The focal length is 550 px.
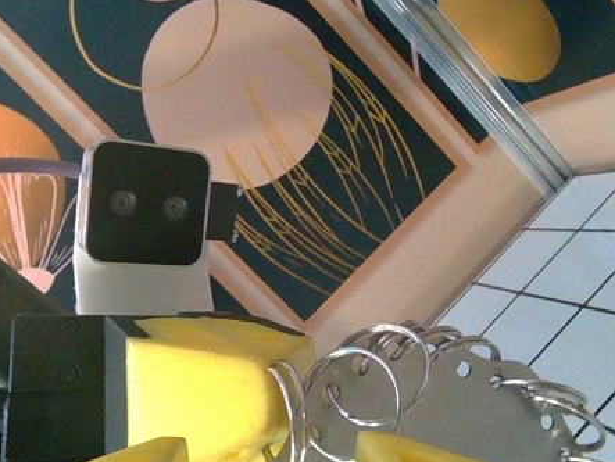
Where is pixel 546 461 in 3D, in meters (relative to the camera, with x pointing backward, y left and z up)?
(-0.122, -0.052, -0.051)

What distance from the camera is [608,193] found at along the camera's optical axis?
66.8cm

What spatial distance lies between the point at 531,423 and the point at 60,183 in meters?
0.67

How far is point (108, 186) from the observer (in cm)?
18.0

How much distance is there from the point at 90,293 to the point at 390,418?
11.4 cm

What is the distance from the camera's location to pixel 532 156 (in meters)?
0.80

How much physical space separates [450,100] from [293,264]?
12.53 inches

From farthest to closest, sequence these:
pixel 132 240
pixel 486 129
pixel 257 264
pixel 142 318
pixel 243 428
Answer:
pixel 486 129 → pixel 257 264 → pixel 132 240 → pixel 142 318 → pixel 243 428

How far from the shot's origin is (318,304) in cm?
75.5

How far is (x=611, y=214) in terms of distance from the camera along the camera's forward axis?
2.073ft

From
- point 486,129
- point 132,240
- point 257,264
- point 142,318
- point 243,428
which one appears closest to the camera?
point 243,428

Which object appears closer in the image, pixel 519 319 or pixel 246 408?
pixel 246 408

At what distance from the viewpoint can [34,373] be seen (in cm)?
15.6

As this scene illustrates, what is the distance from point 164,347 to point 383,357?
0.05 meters

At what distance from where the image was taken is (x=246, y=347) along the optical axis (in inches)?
4.97

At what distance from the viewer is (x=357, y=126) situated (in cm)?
76.7

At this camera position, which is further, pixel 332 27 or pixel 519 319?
pixel 332 27

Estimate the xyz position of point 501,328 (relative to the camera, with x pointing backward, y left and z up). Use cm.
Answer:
(-61.1, -21.1, -10.7)

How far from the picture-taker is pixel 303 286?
751 mm

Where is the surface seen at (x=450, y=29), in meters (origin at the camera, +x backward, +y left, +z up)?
(-0.758, -0.188, 0.266)

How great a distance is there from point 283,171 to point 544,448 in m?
0.64

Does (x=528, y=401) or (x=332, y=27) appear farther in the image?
(x=332, y=27)
